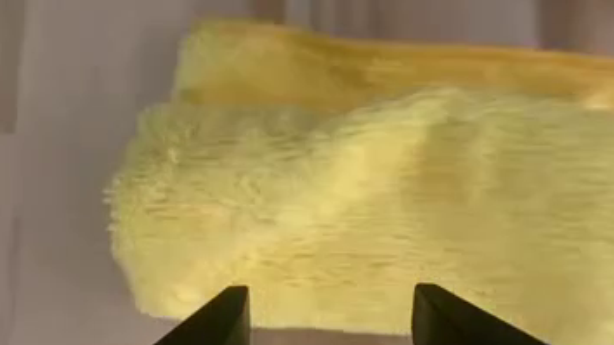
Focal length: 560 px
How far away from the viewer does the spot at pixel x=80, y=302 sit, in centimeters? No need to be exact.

Approximately 18 cm

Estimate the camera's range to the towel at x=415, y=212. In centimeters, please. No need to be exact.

Approximately 14 cm

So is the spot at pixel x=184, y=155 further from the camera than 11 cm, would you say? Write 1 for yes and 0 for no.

1

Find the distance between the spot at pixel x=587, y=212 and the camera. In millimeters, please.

Approximately 140 mm

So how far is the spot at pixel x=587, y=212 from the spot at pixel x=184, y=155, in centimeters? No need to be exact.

Approximately 10 cm

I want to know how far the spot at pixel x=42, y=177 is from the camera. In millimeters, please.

Approximately 186 mm

